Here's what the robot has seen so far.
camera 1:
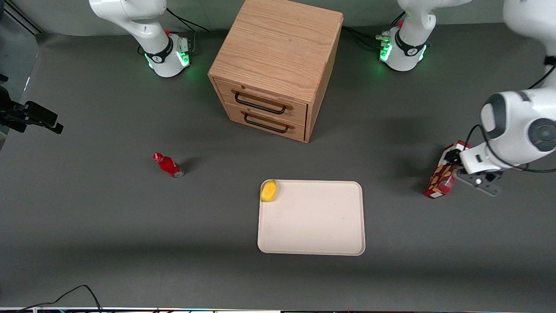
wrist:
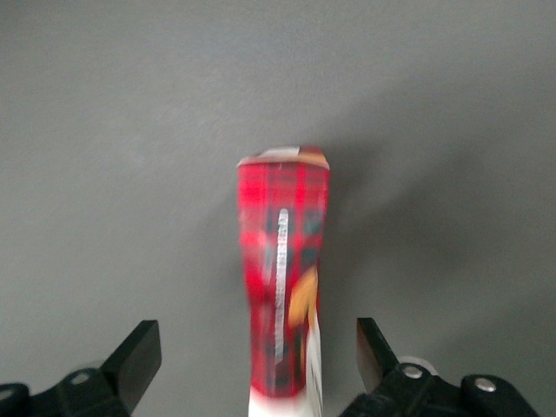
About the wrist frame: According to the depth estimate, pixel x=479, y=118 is 9.5 in from the camera.
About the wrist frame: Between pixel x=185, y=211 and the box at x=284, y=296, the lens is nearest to the box at x=284, y=296.
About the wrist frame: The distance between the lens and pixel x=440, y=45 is 9.1 in.
